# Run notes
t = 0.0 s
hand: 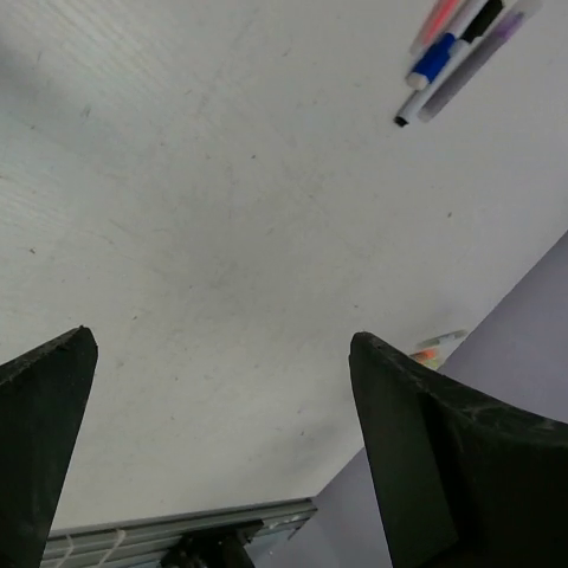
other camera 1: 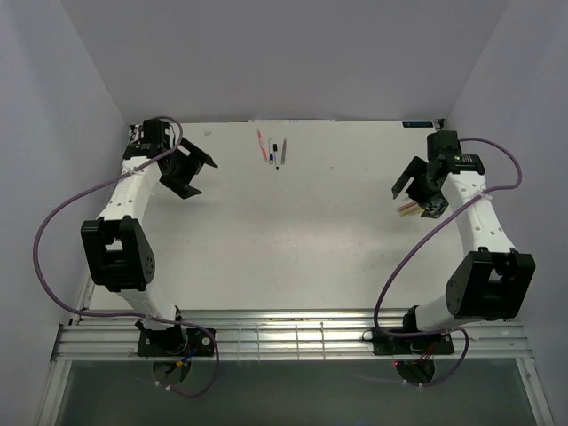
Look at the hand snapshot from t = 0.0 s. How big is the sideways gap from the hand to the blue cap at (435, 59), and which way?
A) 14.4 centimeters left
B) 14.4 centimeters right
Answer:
B) 14.4 centimeters right
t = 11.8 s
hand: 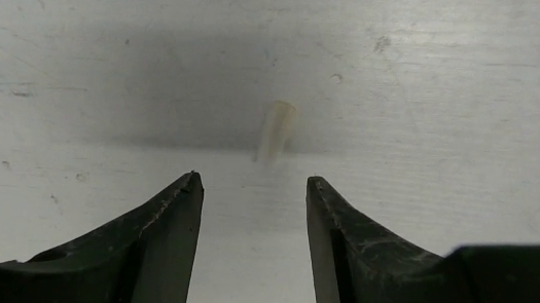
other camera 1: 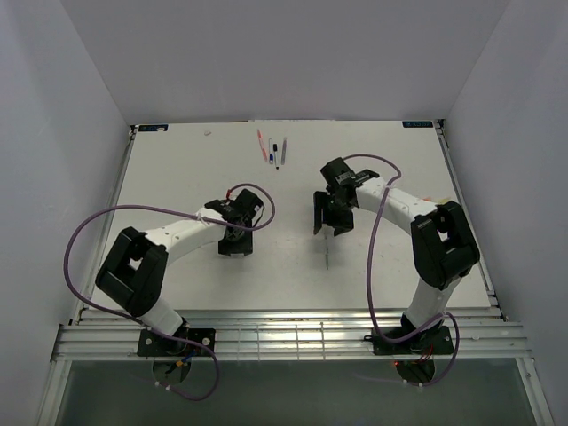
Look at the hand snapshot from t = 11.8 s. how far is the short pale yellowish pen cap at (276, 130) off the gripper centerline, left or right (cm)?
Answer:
0.9 centimeters right.
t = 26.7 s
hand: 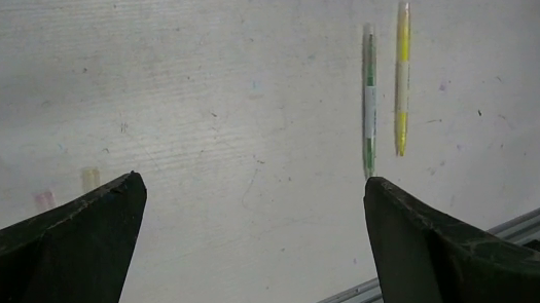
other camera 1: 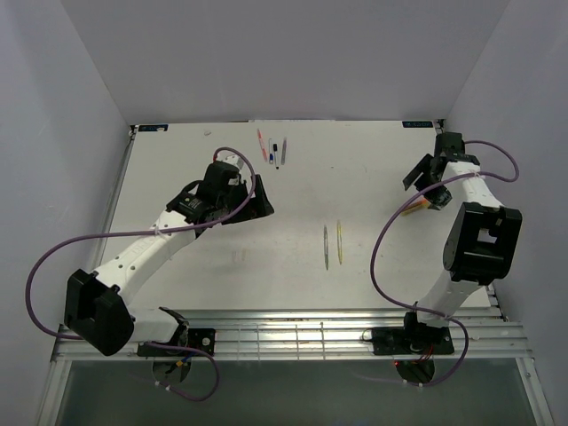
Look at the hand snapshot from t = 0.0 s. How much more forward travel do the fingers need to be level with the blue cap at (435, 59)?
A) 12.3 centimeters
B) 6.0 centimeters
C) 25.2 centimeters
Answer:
C) 25.2 centimeters
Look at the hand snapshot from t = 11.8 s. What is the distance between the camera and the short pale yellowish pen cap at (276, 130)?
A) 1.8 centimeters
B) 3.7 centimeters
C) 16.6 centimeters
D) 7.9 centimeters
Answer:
C) 16.6 centimeters
